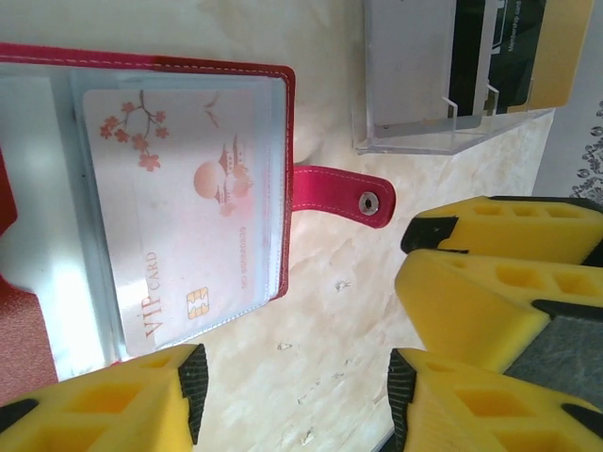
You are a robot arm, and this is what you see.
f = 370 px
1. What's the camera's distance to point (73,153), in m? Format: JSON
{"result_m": 0.097}
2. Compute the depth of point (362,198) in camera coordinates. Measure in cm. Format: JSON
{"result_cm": 13.9}
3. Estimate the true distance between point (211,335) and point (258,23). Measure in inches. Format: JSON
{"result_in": 5.1}
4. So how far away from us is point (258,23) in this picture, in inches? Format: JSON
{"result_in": 5.3}
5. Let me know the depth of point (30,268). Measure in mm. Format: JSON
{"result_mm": 98}
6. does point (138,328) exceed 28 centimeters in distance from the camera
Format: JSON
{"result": false}
